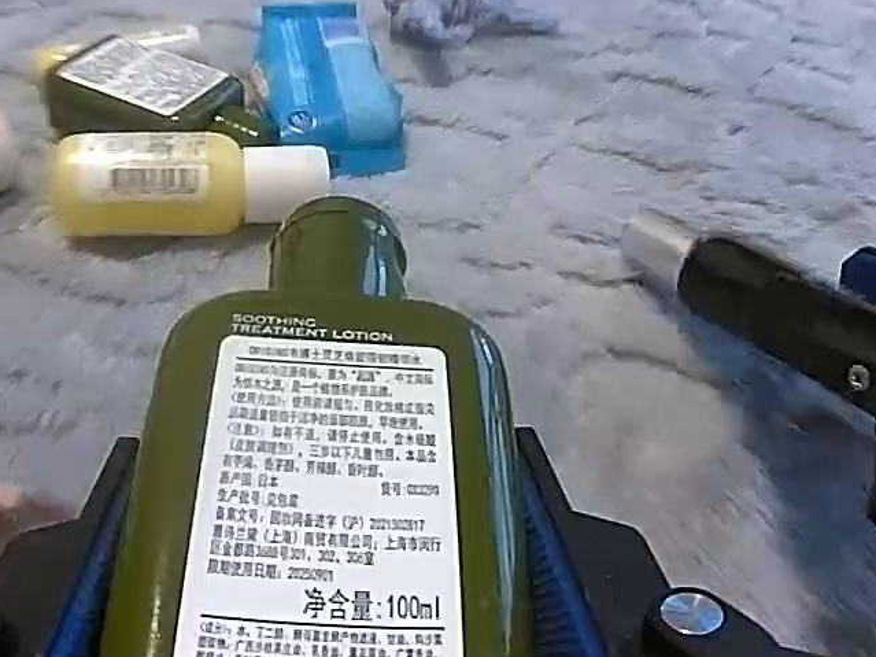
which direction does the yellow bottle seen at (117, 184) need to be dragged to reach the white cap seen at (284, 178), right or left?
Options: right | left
right
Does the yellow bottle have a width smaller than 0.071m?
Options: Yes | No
Yes
